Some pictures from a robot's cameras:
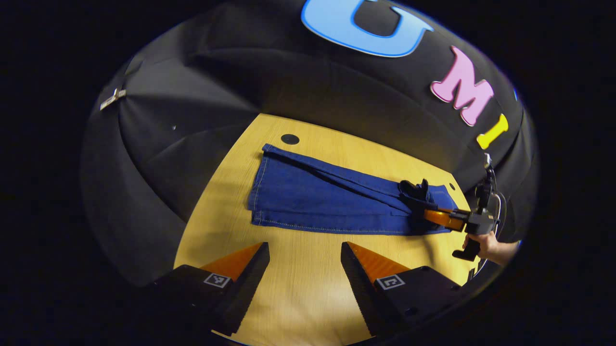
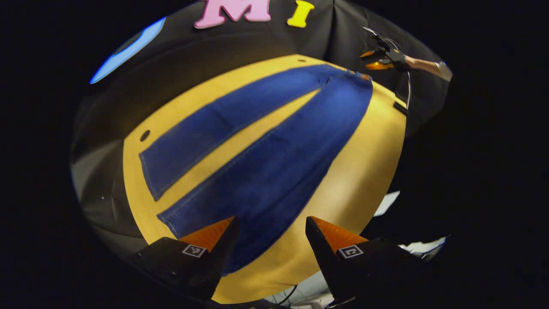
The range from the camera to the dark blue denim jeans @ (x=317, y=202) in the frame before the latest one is 299 millimeters.
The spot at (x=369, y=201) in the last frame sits 196 millimeters from the camera.
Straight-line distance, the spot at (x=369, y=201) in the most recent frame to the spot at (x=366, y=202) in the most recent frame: 7 millimeters.
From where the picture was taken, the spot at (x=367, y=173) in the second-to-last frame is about 411 millimeters away.
